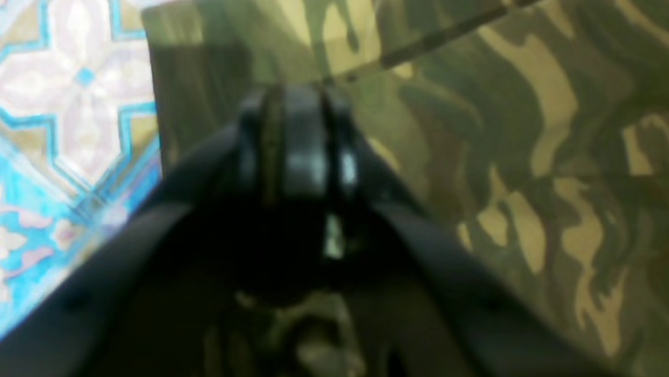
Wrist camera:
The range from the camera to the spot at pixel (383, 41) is 208 millimetres.
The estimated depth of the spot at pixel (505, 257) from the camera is 207 millimetres.
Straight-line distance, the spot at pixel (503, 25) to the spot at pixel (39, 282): 227 millimetres.
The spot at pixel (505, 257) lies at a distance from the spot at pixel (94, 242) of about 173 millimetres.
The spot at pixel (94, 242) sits 200 millimetres from the camera.
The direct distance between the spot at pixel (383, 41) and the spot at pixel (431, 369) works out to 166 millimetres.
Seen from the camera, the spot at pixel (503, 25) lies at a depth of 209 millimetres.
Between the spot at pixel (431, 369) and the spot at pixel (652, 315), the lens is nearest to the spot at pixel (431, 369).
